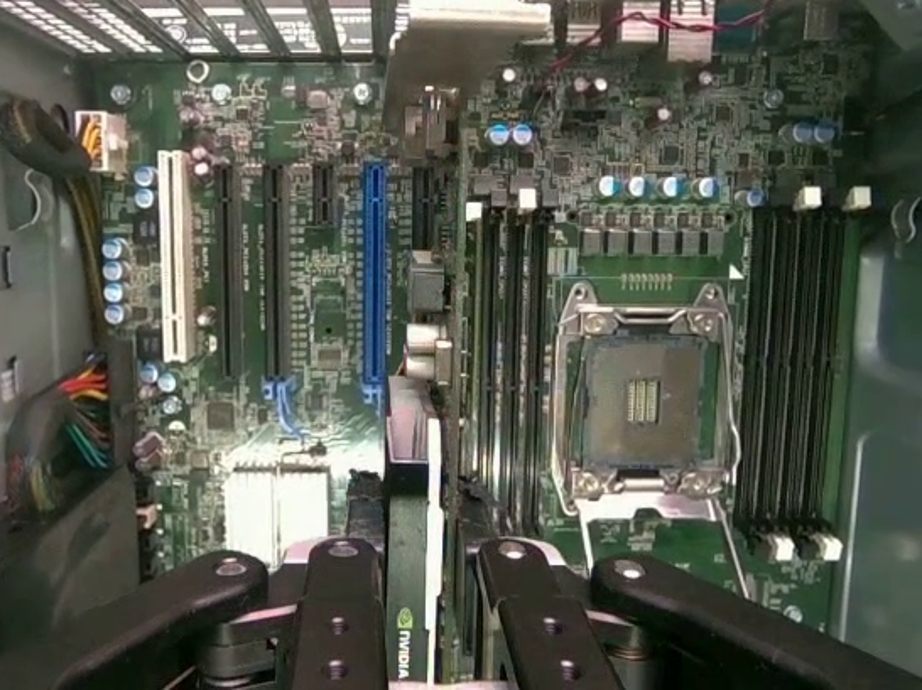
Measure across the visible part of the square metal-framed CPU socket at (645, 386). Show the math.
Physical size ~ 8.0 cm
Endpoints: (645, 306), (645, 490)
Size in pixels = 490 - 306 = 184 px
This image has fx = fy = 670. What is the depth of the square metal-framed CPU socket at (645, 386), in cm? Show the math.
Depth = focal length * physical size / size in pixels = 670 * 8.0 / 184 = 29.1 cm
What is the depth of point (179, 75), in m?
0.274
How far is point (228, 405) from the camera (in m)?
0.287
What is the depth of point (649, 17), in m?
0.243
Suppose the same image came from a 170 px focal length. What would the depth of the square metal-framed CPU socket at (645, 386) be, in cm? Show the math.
Depth = focal length * physical size / size in pixels = 170 * 8.0 / 184 = 7.4 cm
